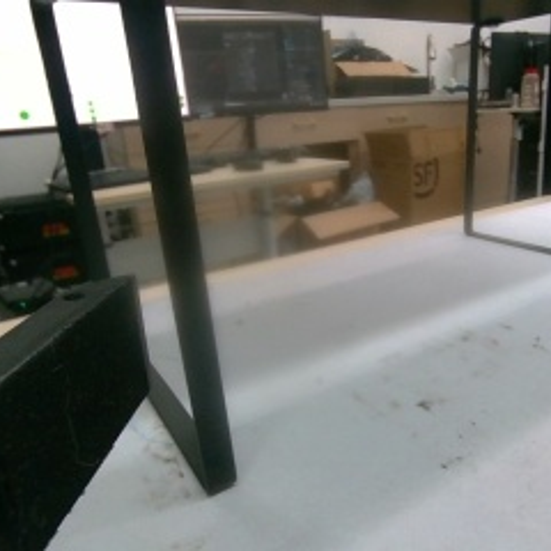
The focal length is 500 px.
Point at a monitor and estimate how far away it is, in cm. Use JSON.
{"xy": [253, 53], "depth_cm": 168.1}
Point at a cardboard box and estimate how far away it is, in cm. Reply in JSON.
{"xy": [416, 154], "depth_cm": 266.9}
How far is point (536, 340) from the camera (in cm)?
29.4
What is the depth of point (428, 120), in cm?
304.0
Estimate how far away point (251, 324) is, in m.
0.34
